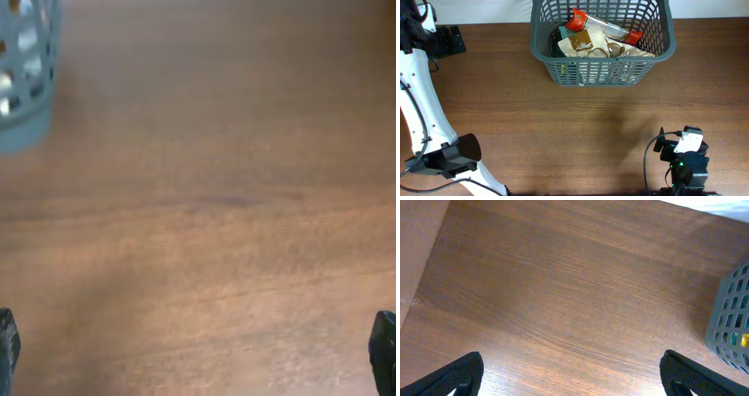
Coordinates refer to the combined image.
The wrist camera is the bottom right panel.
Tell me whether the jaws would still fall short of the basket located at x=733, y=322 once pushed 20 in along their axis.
Nope.
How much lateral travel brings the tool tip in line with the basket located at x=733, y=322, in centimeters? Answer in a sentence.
Measured sideways from the fingers, the position of the basket located at x=733, y=322 is 28.3 cm right.
